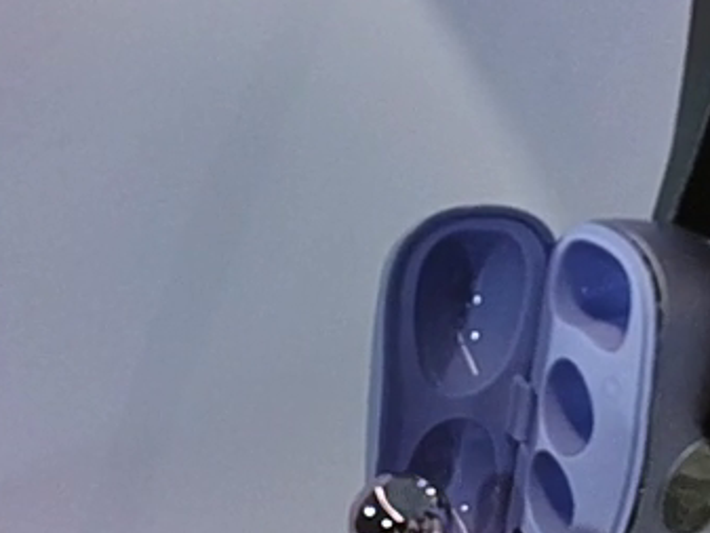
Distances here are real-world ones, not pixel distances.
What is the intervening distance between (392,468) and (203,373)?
497 mm

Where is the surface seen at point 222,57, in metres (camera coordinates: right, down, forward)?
(-0.112, -0.175, 0.580)

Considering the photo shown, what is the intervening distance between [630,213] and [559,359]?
64.0 centimetres

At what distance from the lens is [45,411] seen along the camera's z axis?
548 millimetres

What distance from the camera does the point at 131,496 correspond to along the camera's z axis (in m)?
0.567

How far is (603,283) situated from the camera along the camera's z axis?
9.1 cm

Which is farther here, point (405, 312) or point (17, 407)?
point (17, 407)

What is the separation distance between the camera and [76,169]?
21.69 inches

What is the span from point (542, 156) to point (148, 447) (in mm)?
440

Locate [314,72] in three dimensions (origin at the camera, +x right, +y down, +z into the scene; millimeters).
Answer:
(-35, -166, 601)

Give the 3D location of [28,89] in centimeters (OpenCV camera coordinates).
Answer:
(-27.0, -14.2, 53.8)

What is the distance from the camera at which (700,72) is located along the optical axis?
0.106 meters

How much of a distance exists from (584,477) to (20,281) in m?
0.543

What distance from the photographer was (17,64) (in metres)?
0.534

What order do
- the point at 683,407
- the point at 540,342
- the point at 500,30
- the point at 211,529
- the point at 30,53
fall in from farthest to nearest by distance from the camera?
the point at 500,30
the point at 211,529
the point at 30,53
the point at 540,342
the point at 683,407

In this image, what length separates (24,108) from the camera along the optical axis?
1.763 ft

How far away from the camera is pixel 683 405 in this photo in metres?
0.081

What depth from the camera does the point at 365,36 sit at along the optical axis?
611 mm

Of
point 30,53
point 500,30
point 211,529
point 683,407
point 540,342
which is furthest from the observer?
point 500,30

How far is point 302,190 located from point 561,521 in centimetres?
51.9

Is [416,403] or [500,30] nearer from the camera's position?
[416,403]

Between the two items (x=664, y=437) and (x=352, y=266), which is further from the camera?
(x=352, y=266)

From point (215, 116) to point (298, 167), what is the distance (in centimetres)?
8.1
